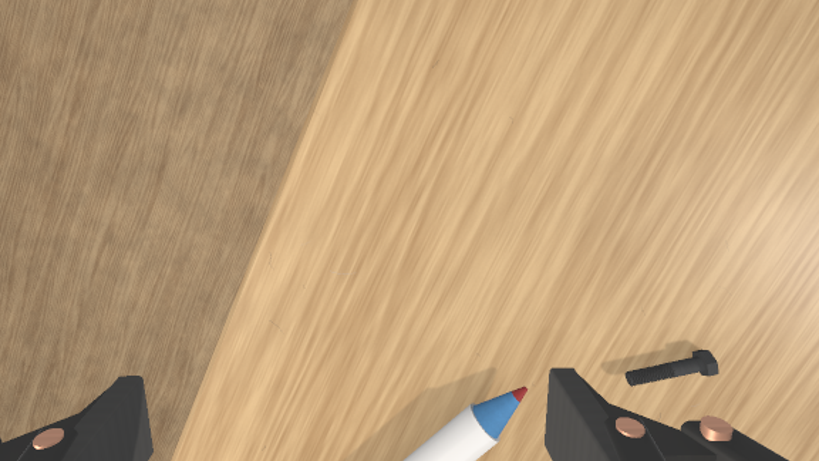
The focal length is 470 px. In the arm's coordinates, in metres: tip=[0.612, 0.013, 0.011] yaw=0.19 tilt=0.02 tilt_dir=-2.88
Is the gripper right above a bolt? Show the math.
Bolt: at (674, 369)
Going straight down, the gripper lands at: (363, 268)
Error right in the image ≈ 0.123 m
Error up in the image ≈ -0.041 m
Image right, in the arm's axes = (cos(yaw), sin(yaw)) = (cos(0.19), sin(0.19)) = (0.982, 0.189)
Image up, in the arm's axes = (-sin(yaw), cos(yaw)) = (-0.189, 0.982)
Move = error right × image right + error up × image up = 0.123 × (0.982, 0.189) + (-0.041) × (-0.189, 0.982) = (0.129, -0.017) m
Goal = tip + move = (0.612, 0.013) + (0.129, -0.017) = (0.741, -0.004) m
Distance to move = √(0.129² + (-0.017)²) = 0.130 m
Lined up (within 0.02 m)? 0.130 ≥ 0.02, so no
